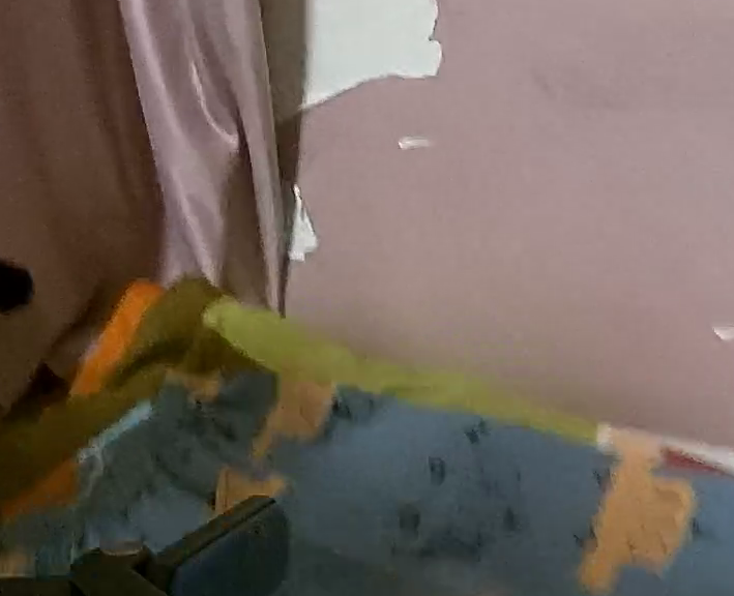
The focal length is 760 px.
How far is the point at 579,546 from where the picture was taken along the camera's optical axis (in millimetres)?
323

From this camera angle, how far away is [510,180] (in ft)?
1.357

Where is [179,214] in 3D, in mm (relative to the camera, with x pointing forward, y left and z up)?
(517, 129, 56)

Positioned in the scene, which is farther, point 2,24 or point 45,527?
point 2,24

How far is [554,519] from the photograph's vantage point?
339mm

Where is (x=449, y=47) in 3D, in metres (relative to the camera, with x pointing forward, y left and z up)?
(0.405, -0.041, 0.136)

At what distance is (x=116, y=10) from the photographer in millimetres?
513

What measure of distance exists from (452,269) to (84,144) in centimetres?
30.8

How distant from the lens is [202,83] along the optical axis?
47.1 centimetres

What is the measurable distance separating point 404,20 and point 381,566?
28.7cm

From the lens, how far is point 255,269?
0.556 metres

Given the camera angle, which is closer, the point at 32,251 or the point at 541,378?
the point at 541,378

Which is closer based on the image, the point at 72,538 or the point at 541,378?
the point at 72,538

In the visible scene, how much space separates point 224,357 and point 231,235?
9.0cm

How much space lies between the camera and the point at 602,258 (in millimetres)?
395

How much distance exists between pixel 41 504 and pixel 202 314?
16.3cm

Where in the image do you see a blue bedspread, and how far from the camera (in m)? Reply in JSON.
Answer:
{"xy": [490, 484], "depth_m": 0.362}

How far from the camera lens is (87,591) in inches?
3.20
